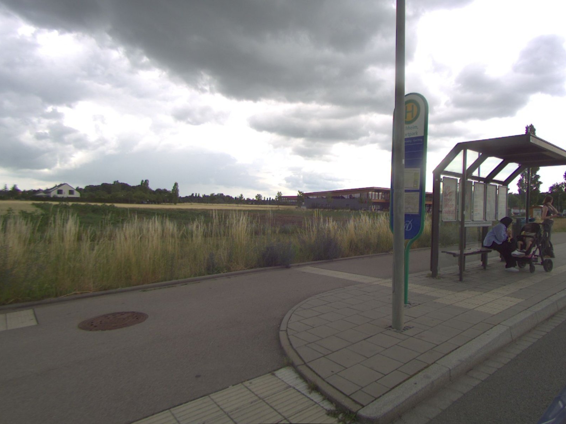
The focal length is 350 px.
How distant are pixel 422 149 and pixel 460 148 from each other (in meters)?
2.30

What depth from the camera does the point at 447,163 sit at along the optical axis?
6.85 meters

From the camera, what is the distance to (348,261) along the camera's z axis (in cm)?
902

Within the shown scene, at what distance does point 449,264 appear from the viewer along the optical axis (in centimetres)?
846

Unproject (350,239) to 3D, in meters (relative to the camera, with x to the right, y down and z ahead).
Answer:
(2.02, 0.80, 10.48)

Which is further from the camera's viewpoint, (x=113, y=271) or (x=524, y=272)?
(x=524, y=272)

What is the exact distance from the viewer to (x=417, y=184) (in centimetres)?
484

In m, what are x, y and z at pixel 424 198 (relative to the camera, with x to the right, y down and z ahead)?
(1.96, -0.18, 4.77)

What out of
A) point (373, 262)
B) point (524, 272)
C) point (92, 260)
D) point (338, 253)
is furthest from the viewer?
point (338, 253)

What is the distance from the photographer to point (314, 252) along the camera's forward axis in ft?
30.7

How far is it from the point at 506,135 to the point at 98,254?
764 centimetres

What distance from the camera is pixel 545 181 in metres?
64.3

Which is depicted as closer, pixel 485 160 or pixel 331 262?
pixel 485 160

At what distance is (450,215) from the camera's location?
7108mm

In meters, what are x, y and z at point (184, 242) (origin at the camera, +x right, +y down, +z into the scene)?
(-3.88, 1.17, 14.04)

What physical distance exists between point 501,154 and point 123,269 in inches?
329

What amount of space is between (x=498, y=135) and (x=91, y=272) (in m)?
7.69

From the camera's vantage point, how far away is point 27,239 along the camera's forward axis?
6.08 meters

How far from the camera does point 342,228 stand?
10.3 metres

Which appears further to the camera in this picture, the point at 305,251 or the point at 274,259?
the point at 305,251

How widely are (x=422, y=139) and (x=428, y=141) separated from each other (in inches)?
3.3

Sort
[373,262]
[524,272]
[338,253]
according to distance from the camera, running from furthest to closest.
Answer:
[338,253] > [373,262] > [524,272]

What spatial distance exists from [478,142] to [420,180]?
2.35 metres
